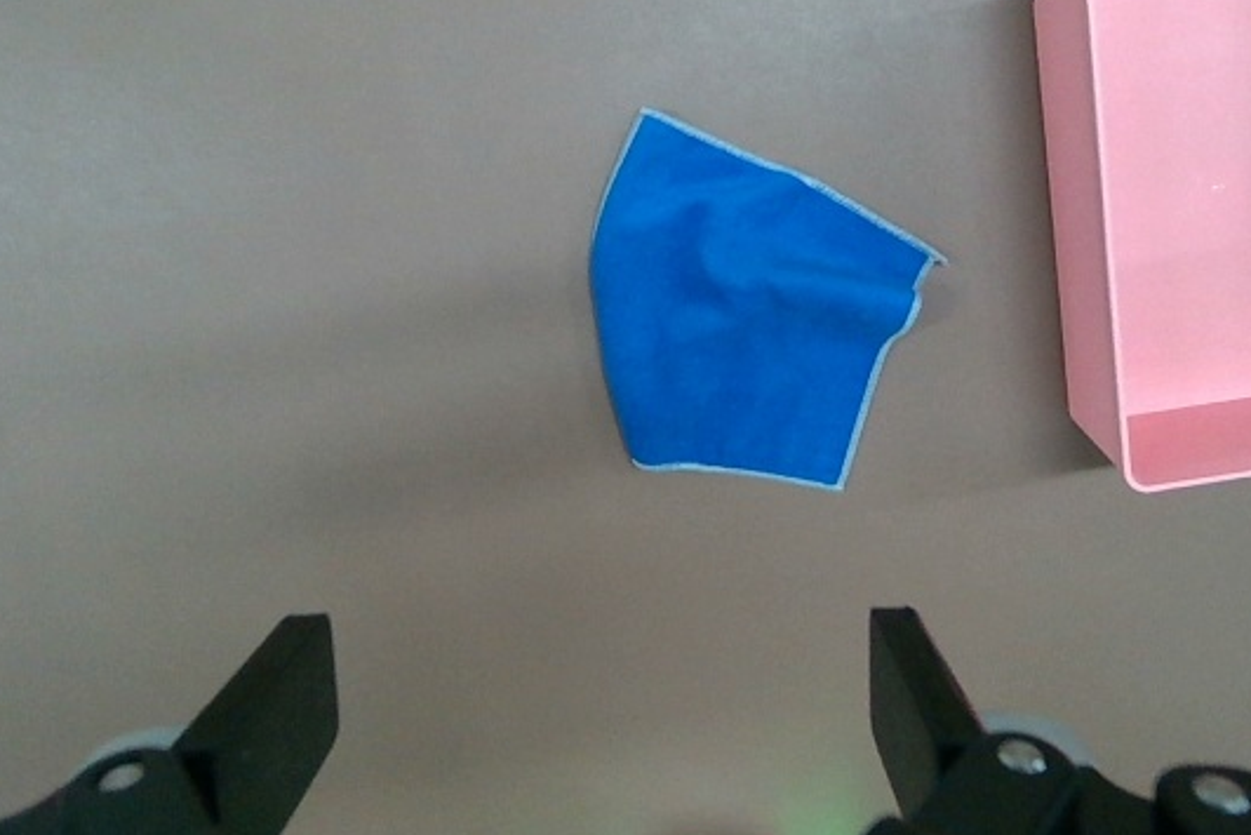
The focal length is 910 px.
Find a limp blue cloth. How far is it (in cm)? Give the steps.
Position in the image: (758, 295)
Opposite edges: (667, 467), (797, 172)
Size in the image = sqrt((797 - 667)**2 + (467 - 172)**2) = 322 px
True size ~ 22.5 cm
Distance from the camera = focal length * true size / size in the image = 910 * 22.5 / 322 = 63.6 cm
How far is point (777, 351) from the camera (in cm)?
63.5
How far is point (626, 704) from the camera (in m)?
0.688
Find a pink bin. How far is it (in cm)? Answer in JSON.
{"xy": [1228, 64], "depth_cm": 59.4}
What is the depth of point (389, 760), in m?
0.698
